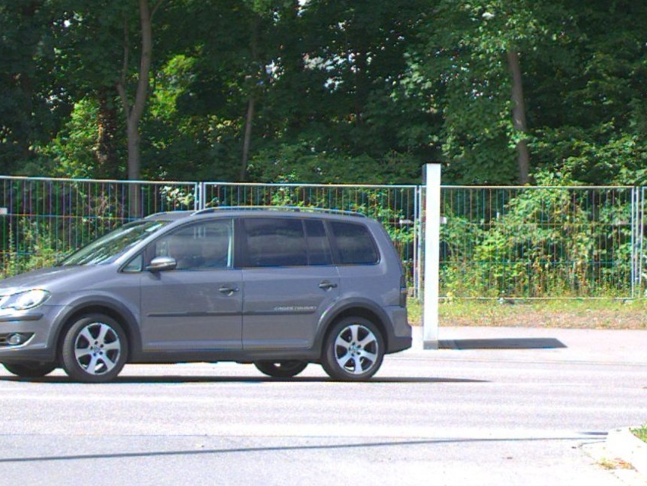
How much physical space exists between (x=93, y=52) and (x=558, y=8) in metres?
8.33

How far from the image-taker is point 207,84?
56.5 metres

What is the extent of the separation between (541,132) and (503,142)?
903 mm

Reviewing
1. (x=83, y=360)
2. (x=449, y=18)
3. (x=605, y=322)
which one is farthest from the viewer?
(x=449, y=18)

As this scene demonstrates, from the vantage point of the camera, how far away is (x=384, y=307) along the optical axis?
81.7 feet

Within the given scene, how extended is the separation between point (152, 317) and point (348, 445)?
25.2 ft

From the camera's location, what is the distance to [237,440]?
16.7 m

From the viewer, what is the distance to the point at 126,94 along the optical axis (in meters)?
49.8

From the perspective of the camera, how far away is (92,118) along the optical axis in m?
48.5

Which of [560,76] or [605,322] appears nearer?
[605,322]

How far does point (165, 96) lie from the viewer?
149ft

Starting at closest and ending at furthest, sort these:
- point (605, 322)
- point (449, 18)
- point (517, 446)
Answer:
point (517, 446), point (605, 322), point (449, 18)

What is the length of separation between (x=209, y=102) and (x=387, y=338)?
23.8 meters

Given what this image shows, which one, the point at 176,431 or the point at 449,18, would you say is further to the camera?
the point at 449,18

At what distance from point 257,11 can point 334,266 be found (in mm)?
21558

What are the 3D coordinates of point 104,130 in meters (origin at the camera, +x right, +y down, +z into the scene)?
(-4.24, -2.17, 50.42)

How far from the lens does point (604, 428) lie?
18481 millimetres

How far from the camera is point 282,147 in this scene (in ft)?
150

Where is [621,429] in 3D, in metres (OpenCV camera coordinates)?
(2.14, 1.33, 18.58)

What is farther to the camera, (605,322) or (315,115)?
(315,115)

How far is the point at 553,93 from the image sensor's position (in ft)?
146

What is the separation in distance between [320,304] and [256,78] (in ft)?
84.2

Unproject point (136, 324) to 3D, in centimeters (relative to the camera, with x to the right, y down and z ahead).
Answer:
(-172, 75, 2391)
